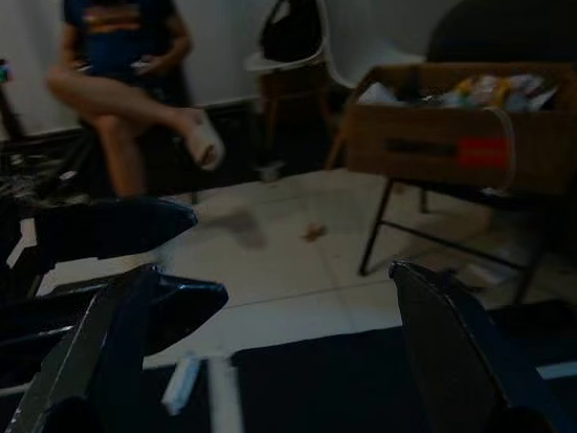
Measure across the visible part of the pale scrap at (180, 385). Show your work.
Real size ≈ 14.3 cm
Endpoints: (168, 412), (194, 356)
Apparent size = sqrt((194 - 168)^2 + (412 - 356)^2) = 62 px
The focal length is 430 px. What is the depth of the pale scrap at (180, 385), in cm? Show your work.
Distance from the camera = focal length * real size / apparent size = 430 * 14.3 / 62 = 99.2 cm
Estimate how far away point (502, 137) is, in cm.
82.4
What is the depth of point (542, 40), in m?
0.969
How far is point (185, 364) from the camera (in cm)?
105.3
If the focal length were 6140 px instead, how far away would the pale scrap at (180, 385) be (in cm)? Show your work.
Distance from the camera = focal length * real size / apparent size = 6140 * 14.3 / 62 = 1416.2 cm
